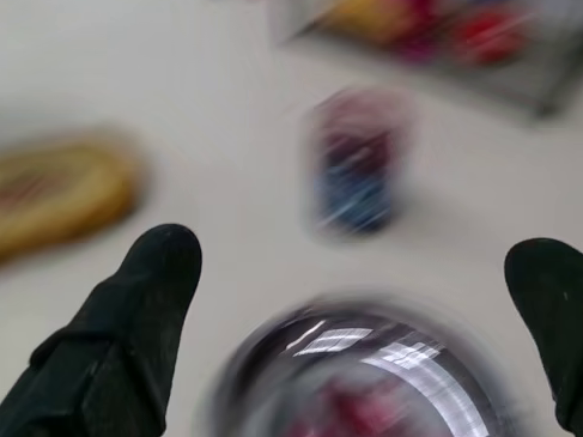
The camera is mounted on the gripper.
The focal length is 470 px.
Seen from the camera, point (x=364, y=340) lies at a depth of 247 mm.
Between point (x=418, y=32) and point (x=1, y=256), the one that lies farther from the camera is point (x=418, y=32).
The distance between the lens and point (x=84, y=173) is 322 mm.
Point (x=43, y=182) is at a depth of 316 mm.
Point (x=459, y=406) sits 209 mm from the camera.
The z-distance from the camera to point (x=299, y=40) is 505 mm.
